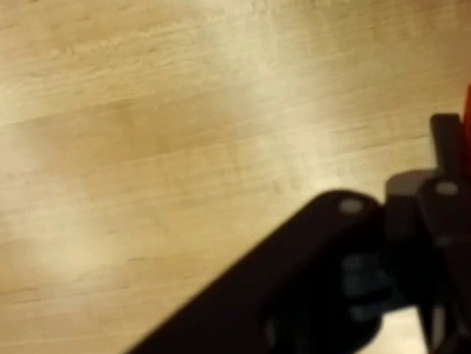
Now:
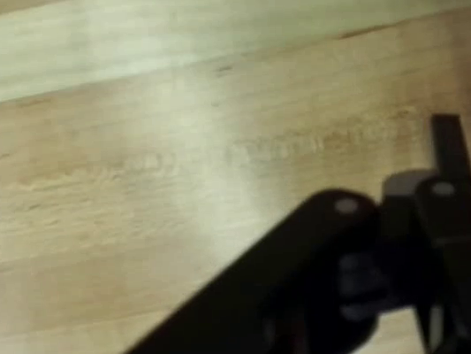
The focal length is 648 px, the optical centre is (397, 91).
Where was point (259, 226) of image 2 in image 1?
[342, 61]
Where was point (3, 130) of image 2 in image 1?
out of view
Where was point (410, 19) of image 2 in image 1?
out of view
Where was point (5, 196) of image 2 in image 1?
[127, 42]
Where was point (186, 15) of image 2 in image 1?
out of view
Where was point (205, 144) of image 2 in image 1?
out of view
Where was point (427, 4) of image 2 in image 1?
out of view
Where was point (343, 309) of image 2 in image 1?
on the gripper
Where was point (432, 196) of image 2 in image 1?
on the gripper
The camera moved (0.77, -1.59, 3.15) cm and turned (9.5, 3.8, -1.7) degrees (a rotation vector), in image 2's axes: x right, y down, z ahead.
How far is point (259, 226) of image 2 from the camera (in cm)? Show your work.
Same point in image 1: (342, 61)
Lens distortion: small
Without the rotation = (342, 61) rotated by (-9.5, -3.8, 1.7) degrees = (297, 167)
Parallax in y = 167 - 226 = -59 px
Pixels from centre = 167 - 91 = 76 px
Depth = (focal length · move down - pixels from centre · move ahead) / parallax = (648 · (-1.59) - 76 · 3.15) / (-59) = (-1030.32 - 239.4) / (-59) = -1269.72 / (-59) = 21.5 cm
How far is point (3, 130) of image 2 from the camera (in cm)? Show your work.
Same point in image 1: out of view, so can't triangulate
Depth ≈ 21.2 cm
